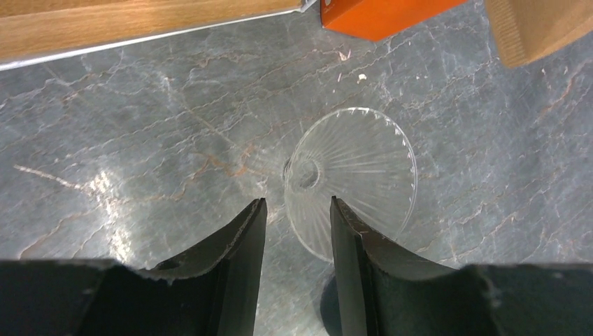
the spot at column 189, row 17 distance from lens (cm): 20.2
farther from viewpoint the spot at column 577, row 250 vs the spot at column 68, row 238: spot at column 577, row 250
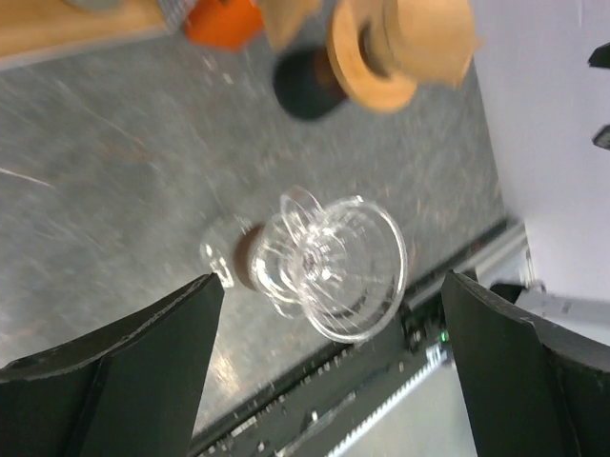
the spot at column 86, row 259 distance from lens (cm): 39.5
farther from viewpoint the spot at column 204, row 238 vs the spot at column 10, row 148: spot at column 204, row 238
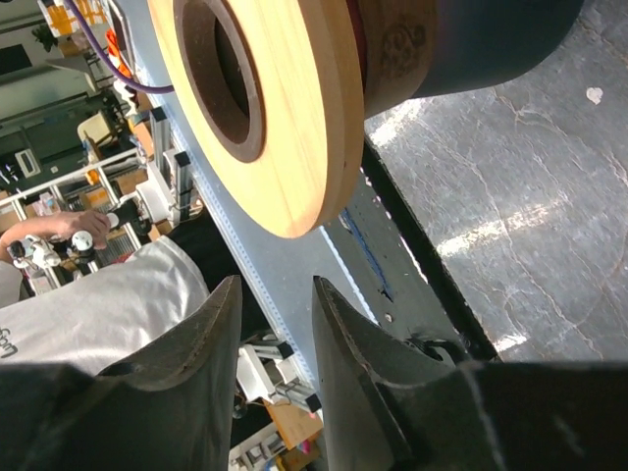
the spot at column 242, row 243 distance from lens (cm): 76.3
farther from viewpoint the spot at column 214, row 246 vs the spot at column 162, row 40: spot at column 214, row 246
